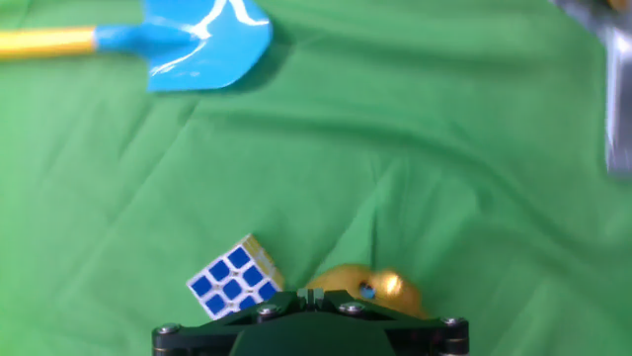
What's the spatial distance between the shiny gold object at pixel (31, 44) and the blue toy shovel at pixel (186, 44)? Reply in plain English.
The distance of the shiny gold object at pixel (31, 44) from the blue toy shovel at pixel (186, 44) is about 14.1 cm.
